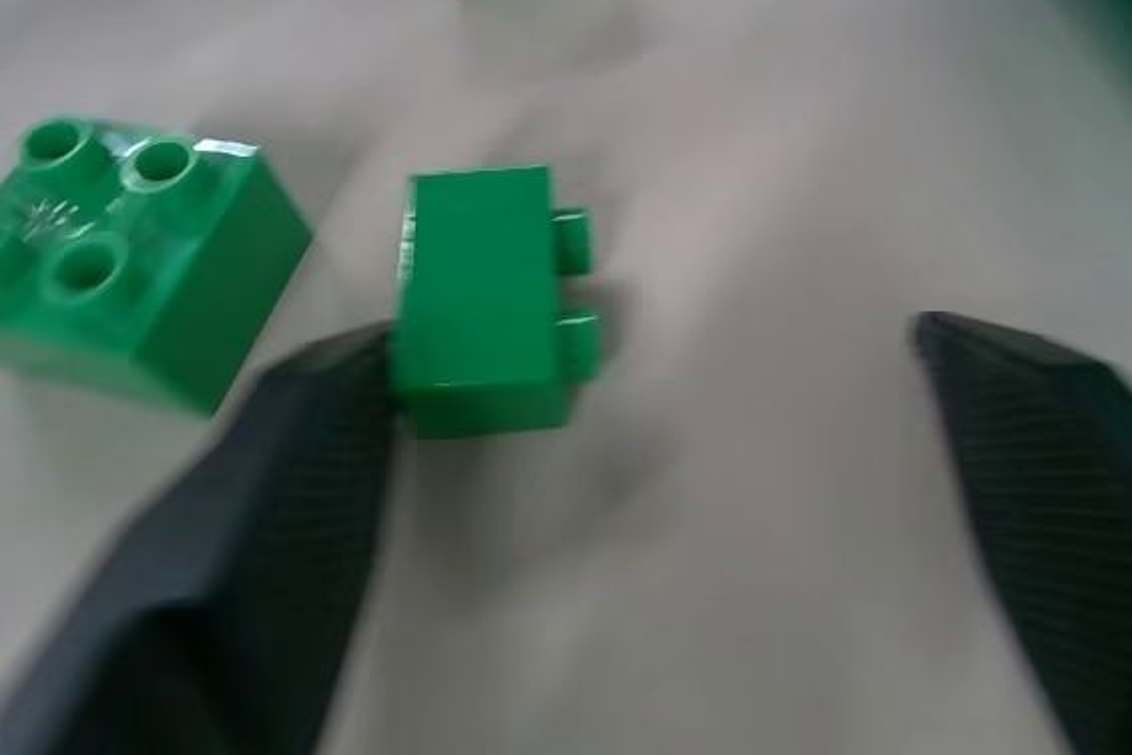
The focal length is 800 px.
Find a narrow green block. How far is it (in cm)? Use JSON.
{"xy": [488, 348], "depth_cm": 9.3}
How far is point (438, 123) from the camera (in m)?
0.13
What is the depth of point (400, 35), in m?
0.14
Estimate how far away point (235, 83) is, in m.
0.14
